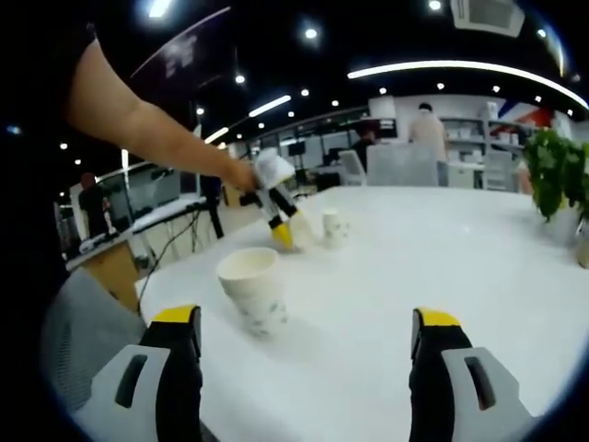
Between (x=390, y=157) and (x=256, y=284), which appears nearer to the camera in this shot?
(x=256, y=284)

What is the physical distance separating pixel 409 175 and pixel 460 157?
156.44 inches

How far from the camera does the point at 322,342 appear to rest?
0.207 m

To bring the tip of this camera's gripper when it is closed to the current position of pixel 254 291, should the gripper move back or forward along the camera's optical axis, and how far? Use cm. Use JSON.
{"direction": "forward", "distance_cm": 6.0}

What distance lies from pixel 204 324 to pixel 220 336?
0.150 feet

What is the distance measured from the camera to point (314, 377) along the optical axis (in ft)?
0.525

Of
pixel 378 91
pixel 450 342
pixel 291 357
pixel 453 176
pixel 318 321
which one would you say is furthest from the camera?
pixel 378 91

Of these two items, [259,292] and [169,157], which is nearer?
[259,292]

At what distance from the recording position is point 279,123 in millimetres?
5392

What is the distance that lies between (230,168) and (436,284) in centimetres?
44.6

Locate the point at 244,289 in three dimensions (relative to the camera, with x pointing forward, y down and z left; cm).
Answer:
(18.5, 6.7, 6.1)

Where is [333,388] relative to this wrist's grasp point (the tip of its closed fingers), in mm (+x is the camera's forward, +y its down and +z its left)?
(15, 109, -18)

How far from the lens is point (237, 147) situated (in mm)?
5628

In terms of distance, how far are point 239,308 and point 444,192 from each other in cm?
98.2

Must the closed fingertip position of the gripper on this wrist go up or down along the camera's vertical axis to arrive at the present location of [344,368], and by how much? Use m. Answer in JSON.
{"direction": "down", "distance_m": 0.100}

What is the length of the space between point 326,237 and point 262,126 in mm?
6065

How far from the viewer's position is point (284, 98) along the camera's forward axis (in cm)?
377.9

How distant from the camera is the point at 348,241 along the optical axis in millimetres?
471

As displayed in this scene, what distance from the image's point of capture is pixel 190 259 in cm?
51.0

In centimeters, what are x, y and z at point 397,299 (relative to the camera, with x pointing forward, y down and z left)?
(25.0, 11.1, -13.8)

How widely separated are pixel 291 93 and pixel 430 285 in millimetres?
5079

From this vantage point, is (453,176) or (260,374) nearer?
(260,374)

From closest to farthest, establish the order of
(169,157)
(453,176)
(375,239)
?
(169,157) < (375,239) < (453,176)

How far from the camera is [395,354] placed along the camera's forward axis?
0.165m

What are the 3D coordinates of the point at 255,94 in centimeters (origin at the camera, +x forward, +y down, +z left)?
(373.6, -303.5, 113.2)

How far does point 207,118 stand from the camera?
4.263 meters

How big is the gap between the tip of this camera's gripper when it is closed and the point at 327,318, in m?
0.142
